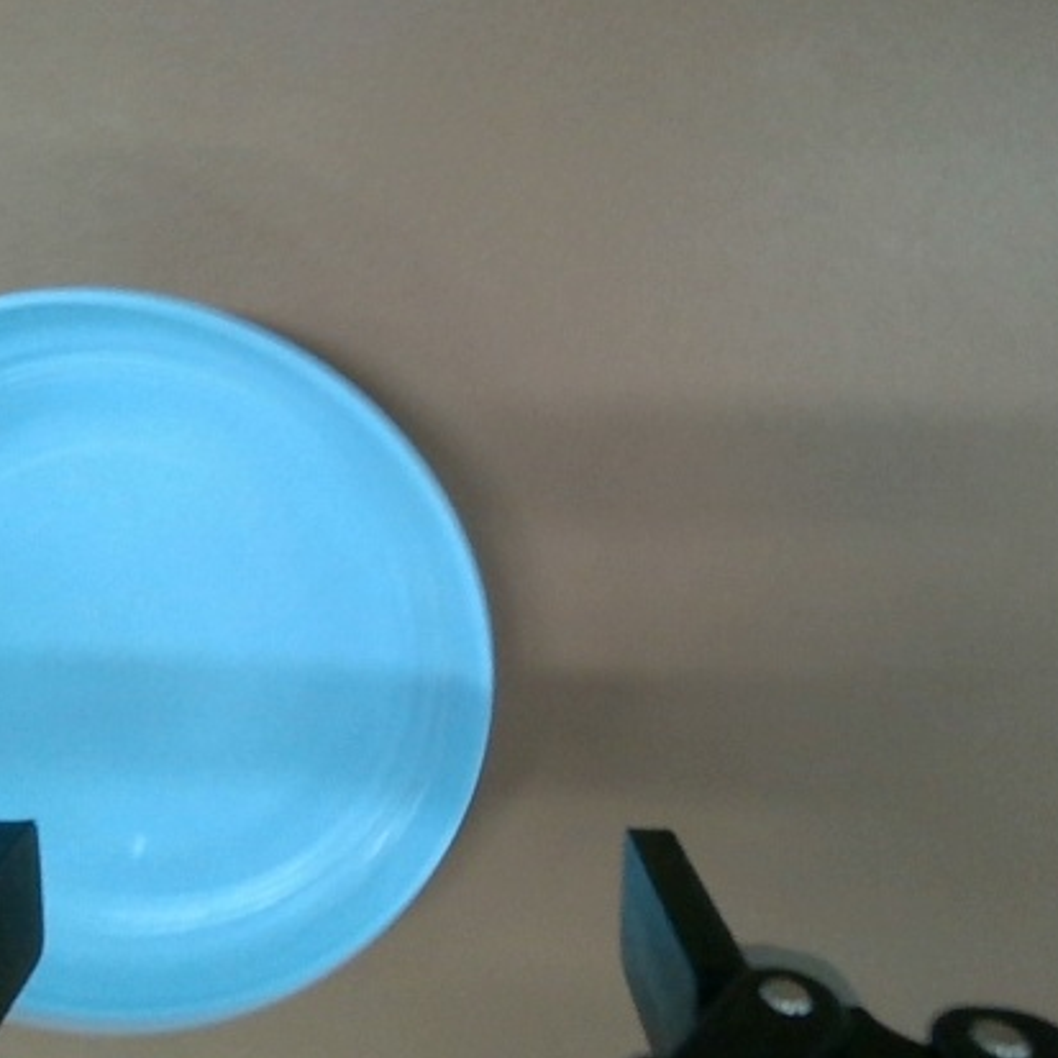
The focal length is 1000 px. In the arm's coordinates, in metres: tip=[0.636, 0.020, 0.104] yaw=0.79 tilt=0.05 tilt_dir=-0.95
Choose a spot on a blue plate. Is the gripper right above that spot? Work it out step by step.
Blue plate: pixel (83, 562)
Spot straight below the gripper: (364, 651)
Offset right in the image ≈ -0.075 m
Offset up in the image ≈ 0.024 m
Image right, in the arm's axes = (cos(yaw), sin(yaw)) = (cos(0.79), sin(0.79)) = (0.704, 0.710)
Image up, in the arm's axes = (-sin(yaw), cos(yaw)) = (-0.710, 0.704)
Move = offset right · image right + offset up · image up = -0.075 · (0.704, 0.710) + 0.024 · (-0.710, 0.704) = (-0.070, -0.036) m
New position = tip + move = (0.636, 0.020) + (-0.070, -0.036) = (0.566, -0.016) m
Distance to move = √((-0.070)² + (-0.036)²) = 0.079 m
Lined up (within 0.02 m)? 0.079 ≥ 0.02, so no
